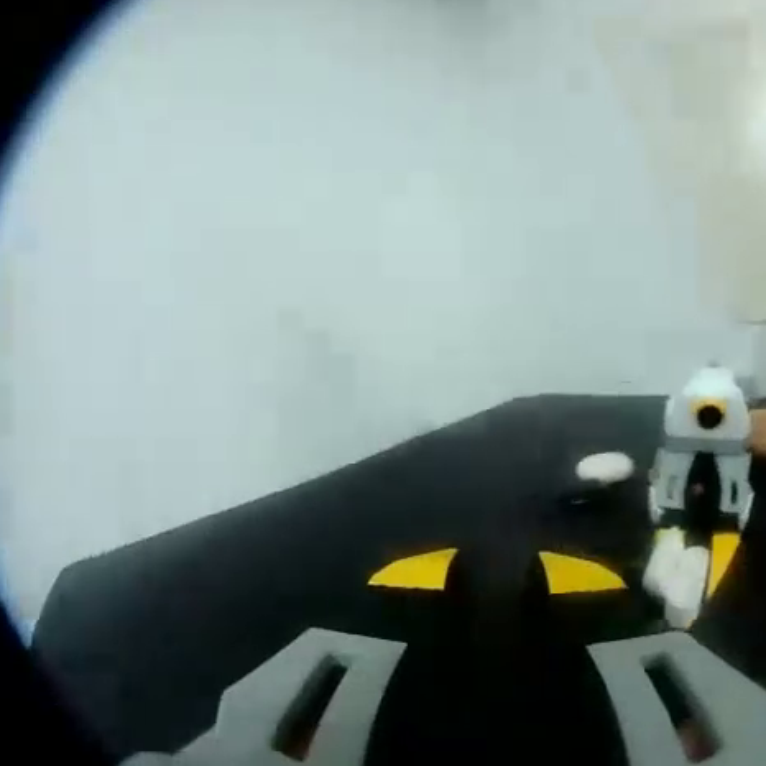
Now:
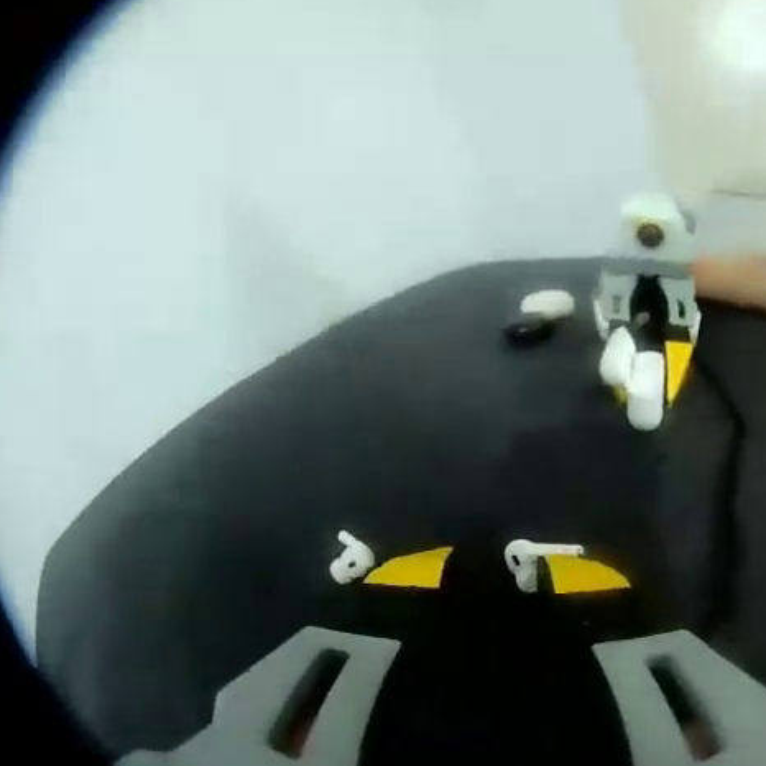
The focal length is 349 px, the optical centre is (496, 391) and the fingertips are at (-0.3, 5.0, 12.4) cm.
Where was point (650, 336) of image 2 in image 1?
[699, 527]
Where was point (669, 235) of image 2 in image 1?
[728, 414]
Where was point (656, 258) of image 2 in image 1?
[714, 437]
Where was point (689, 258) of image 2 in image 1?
[746, 434]
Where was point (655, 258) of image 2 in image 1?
[712, 437]
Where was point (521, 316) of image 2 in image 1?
[578, 482]
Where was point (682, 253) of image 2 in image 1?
[740, 431]
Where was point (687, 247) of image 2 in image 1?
[745, 423]
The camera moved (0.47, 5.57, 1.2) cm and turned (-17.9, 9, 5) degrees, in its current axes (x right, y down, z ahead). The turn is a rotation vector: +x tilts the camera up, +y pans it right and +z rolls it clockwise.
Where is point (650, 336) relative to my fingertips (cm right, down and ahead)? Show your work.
In image 1: (699, 527)
Lens distortion: too large to triangulate
Depth: about 29.0 cm
Right of the camera: about 13.8 cm
Down from the camera: about -5.0 cm
Offset = (right, down, depth) - fingertips = (13.8, -5.0, 29.0) - (-0.3, 5.0, 12.4) = (14.1, -10.0, 16.6) cm
Between the fingers? no
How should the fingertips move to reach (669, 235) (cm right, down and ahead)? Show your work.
In image 1: (728, 414)
Lens distortion: too large to triangulate
Depth: about 24.5 cm
Right of the camera: about 14.5 cm
Down from the camera: about -13.1 cm
Offset = (right, down, depth) - fingertips = (14.5, -13.1, 24.5) - (-0.3, 5.0, 12.4) = (14.8, -18.1, 12.1) cm
Between the fingers? no
